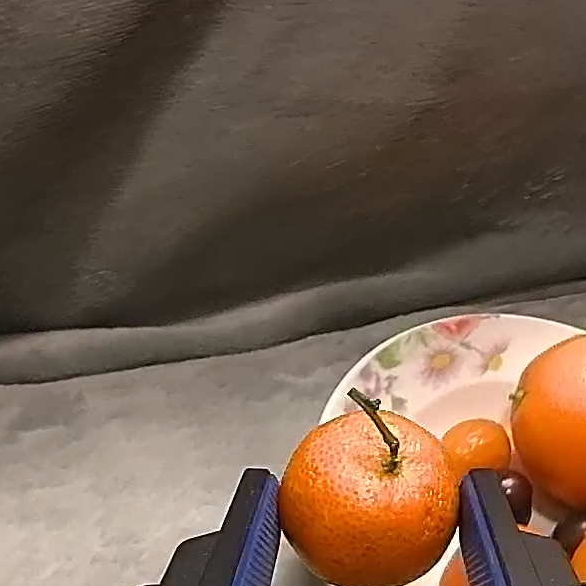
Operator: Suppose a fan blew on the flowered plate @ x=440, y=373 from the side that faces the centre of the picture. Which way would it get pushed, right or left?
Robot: right
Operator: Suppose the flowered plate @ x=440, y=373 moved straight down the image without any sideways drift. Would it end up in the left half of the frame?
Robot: no
